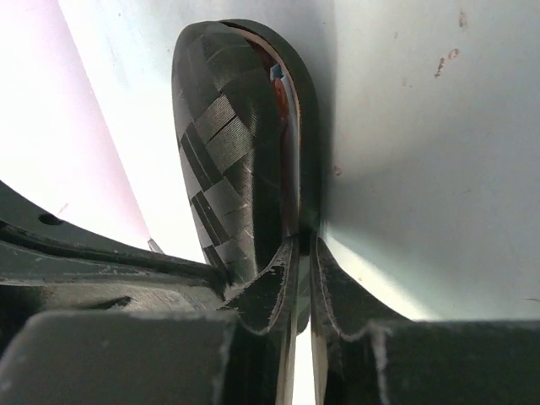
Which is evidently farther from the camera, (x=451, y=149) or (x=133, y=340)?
(x=451, y=149)

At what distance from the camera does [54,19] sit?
602 millimetres

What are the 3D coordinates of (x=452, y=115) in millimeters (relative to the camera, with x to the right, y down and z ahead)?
(44, -21, 84)

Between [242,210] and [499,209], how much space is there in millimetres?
88

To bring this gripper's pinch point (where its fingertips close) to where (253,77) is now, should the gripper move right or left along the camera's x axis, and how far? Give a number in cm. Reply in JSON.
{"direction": "left", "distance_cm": 1.9}

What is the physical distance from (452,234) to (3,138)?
0.708m

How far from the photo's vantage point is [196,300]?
153 millimetres

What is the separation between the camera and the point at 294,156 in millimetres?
131

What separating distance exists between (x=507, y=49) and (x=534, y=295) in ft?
0.190

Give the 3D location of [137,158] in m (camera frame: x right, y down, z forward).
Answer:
(-0.172, -0.058, 0.497)

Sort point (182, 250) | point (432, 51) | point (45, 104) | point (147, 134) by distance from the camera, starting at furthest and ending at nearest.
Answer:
point (45, 104)
point (182, 250)
point (147, 134)
point (432, 51)

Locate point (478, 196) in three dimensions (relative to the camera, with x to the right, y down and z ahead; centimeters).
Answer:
(5.2, -0.2, 8.5)

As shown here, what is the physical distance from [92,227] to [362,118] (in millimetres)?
708

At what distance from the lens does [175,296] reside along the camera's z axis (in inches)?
5.92

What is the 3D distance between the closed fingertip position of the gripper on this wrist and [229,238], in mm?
32

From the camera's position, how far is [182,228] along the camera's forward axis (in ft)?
1.380

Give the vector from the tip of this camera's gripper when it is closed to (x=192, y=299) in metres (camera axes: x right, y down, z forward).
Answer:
(-0.045, 0.023, 0.004)

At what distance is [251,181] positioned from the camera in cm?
13.1

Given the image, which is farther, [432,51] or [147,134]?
[147,134]

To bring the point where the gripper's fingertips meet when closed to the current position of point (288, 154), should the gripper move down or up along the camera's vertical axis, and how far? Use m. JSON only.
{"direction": "up", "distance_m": 0.034}

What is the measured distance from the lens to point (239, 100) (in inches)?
4.88

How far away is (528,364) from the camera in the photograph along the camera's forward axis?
1.12 inches

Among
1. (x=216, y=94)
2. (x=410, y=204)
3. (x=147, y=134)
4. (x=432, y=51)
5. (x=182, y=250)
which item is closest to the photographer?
(x=432, y=51)

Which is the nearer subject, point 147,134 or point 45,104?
point 147,134

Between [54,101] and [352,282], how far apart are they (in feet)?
2.237

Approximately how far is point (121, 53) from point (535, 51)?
1.175 ft

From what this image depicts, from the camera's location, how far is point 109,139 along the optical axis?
27.02 inches
